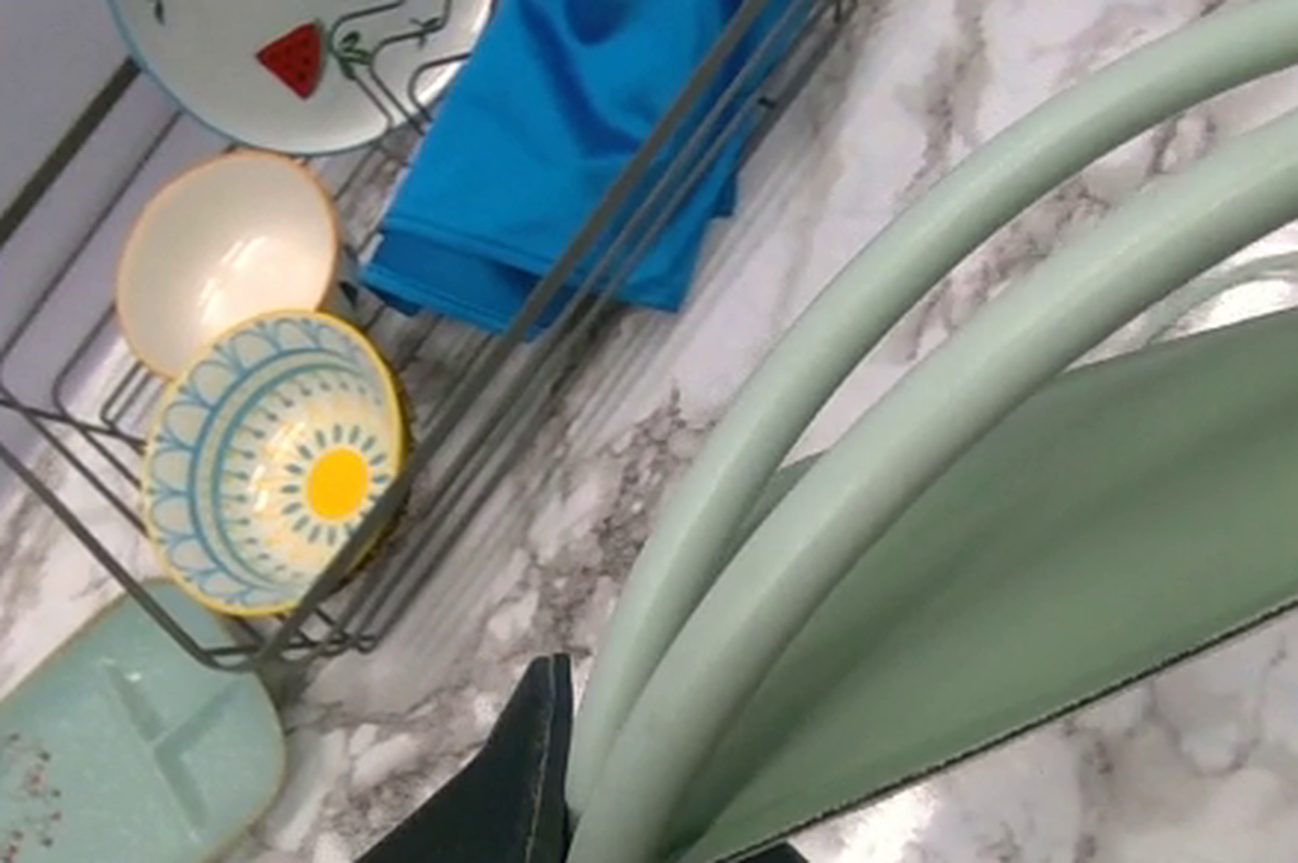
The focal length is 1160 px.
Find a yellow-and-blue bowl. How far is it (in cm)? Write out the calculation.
Location: (276, 441)
Opposite edges: (167, 576), (366, 337)
Size in pixels = √((366 - 167)² + (576 - 337)²) = 311 px
Actual size ≈ 12.3 cm
Distance = focal length · actual size / size in pixels = 1160 · 12.3 / 311 = 45.9 cm
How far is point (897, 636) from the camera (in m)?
0.090
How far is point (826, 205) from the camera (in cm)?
51.6
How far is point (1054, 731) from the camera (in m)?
0.440
